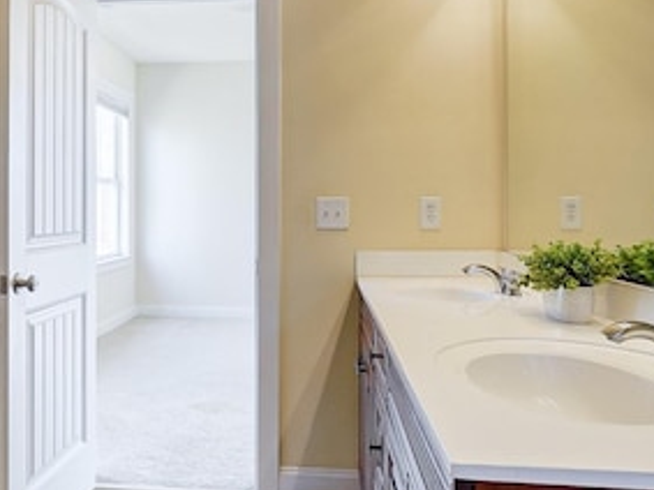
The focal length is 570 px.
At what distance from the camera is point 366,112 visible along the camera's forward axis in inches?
86.3

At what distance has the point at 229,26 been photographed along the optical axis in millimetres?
4368

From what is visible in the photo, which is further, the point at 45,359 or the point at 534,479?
the point at 45,359

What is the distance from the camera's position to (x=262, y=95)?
2160 millimetres

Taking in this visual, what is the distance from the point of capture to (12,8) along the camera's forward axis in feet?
5.13

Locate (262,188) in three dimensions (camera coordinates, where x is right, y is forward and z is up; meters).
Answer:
(-0.27, 2.18, 0.23)

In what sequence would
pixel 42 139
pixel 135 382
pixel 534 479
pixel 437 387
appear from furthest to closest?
pixel 135 382 → pixel 42 139 → pixel 437 387 → pixel 534 479

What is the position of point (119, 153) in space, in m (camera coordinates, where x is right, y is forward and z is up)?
(-2.04, 5.27, 0.90)

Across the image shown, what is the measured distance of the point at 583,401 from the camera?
47.7 inches

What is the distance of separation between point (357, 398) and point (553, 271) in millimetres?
1018

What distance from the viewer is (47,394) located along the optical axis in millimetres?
1879

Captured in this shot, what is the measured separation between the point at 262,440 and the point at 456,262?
39.7 inches

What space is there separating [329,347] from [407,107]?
972mm

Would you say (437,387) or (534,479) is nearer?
(534,479)

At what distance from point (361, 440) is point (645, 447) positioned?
1402 mm

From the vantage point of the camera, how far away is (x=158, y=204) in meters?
5.63

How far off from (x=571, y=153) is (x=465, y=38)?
66 centimetres

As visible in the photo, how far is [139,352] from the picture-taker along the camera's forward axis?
4368mm

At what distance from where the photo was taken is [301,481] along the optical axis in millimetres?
2280

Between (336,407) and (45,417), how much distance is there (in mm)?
1060

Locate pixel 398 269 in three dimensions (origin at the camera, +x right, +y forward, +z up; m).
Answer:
(0.25, 2.22, -0.08)

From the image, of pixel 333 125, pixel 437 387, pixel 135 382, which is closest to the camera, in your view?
pixel 437 387

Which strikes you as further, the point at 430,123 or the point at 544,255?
the point at 430,123
